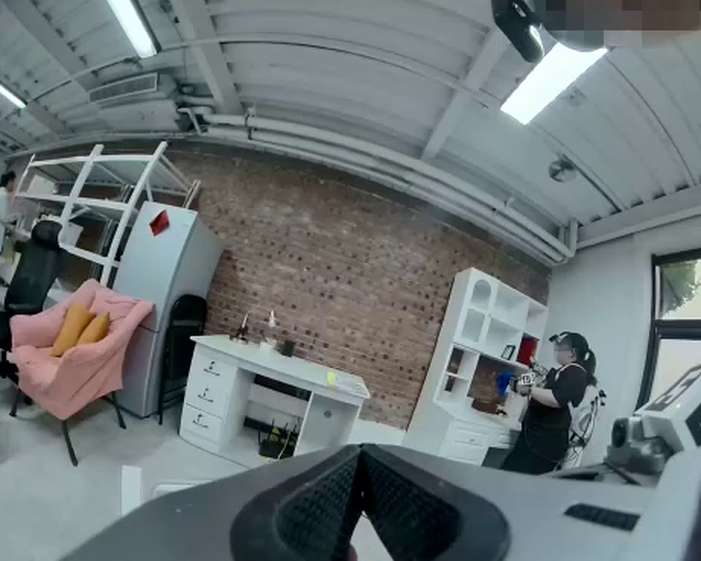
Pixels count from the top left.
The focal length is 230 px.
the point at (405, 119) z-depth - 1.83 m
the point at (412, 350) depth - 1.91 m
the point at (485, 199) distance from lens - 1.79 m
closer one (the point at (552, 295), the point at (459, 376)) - the point at (459, 376)
